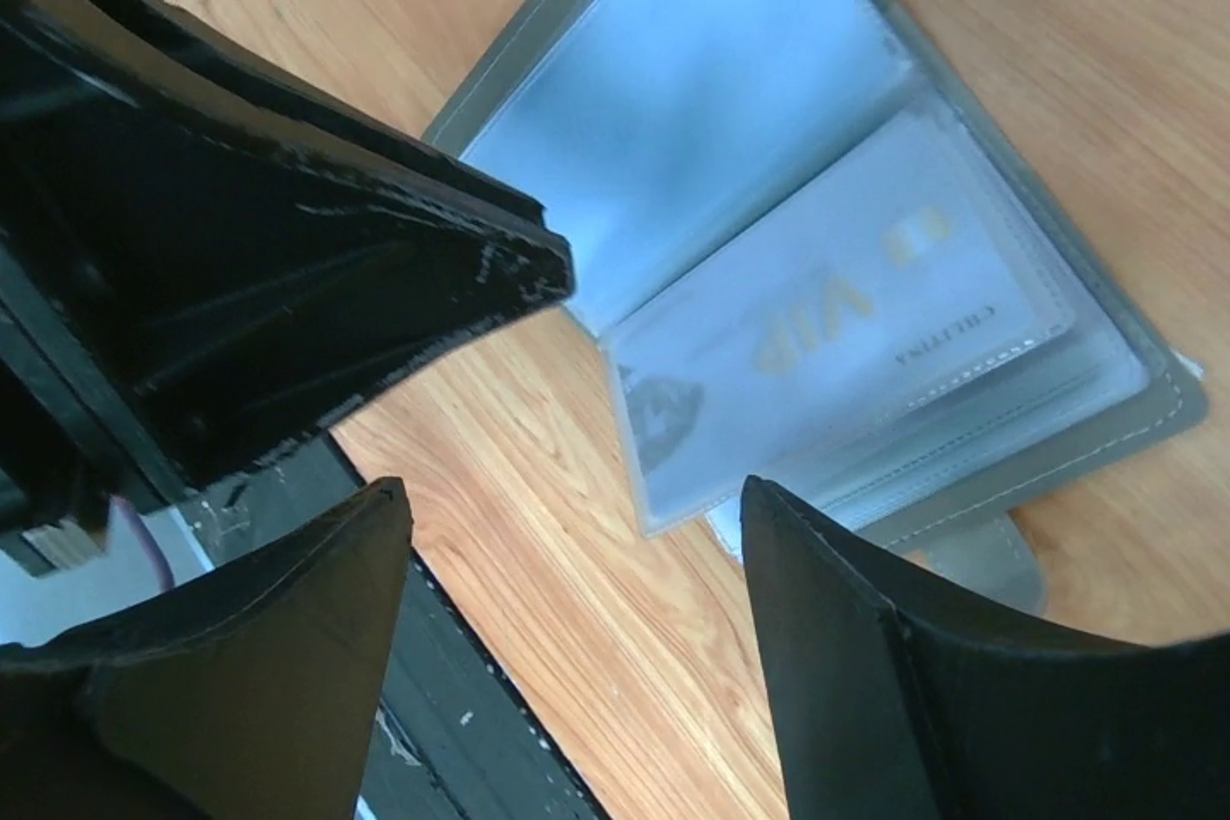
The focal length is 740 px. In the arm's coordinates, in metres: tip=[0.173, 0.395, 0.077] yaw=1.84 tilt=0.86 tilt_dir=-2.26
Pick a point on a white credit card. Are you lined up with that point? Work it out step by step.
White credit card: at (880, 291)
Where the gripper would land, going straight down: (635, 451)
Error right in the image ~ 0.054 m
Error up in the image ~ 0.040 m
Image right, in the arm's axes = (cos(yaw), sin(yaw)) = (cos(1.84), sin(1.84)) = (-0.266, 0.964)
Image up, in the arm's axes = (-sin(yaw), cos(yaw)) = (-0.964, -0.266)
Move = error right * image right + error up * image up = 0.054 * (-0.266, 0.964) + 0.040 * (-0.964, -0.266) = (-0.053, 0.041) m
Goal = tip + move = (0.173, 0.395) + (-0.053, 0.041) = (0.120, 0.436) m
Distance to move = sqrt((-0.053)**2 + 0.041**2) = 0.067 m
Lined up (within 0.02 m)? 0.067 >= 0.02, so no
